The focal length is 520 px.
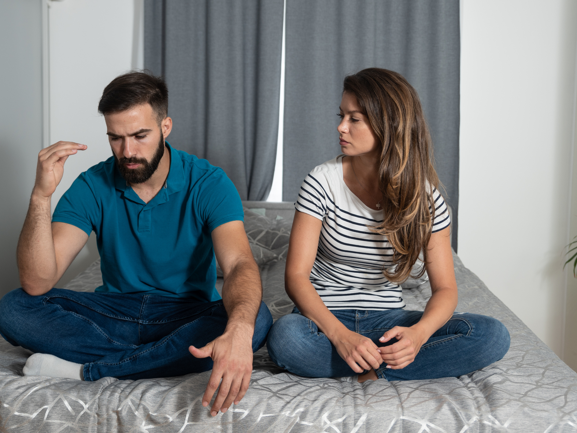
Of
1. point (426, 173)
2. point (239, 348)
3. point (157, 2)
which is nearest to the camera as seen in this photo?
point (239, 348)

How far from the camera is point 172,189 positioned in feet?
4.77

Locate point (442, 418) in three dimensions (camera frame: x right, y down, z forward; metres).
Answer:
(0.30, 0.40, 1.04)

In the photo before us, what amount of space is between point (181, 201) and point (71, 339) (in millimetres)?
468

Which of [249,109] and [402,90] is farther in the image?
[249,109]

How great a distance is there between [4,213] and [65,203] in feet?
4.18

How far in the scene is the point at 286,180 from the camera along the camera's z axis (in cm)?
292

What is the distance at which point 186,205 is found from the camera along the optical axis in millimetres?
1452

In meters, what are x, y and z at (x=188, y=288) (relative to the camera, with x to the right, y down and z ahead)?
(-0.29, 0.20, 1.47)

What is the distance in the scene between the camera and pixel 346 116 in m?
1.41

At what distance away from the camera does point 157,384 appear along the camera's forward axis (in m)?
1.11

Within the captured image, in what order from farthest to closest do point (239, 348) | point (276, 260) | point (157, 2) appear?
point (157, 2) > point (276, 260) > point (239, 348)

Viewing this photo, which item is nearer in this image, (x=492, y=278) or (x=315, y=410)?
(x=315, y=410)

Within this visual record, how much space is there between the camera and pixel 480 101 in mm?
2899

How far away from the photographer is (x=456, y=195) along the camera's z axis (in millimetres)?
2869

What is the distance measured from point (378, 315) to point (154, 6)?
2.26m

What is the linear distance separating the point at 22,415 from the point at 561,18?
300cm

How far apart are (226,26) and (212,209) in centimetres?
176

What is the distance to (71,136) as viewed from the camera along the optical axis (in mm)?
2947

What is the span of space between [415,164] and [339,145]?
1.56m

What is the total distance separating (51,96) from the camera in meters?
2.92

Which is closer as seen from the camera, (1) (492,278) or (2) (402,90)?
(2) (402,90)

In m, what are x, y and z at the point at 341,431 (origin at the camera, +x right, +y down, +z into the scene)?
(0.10, 0.42, 1.03)
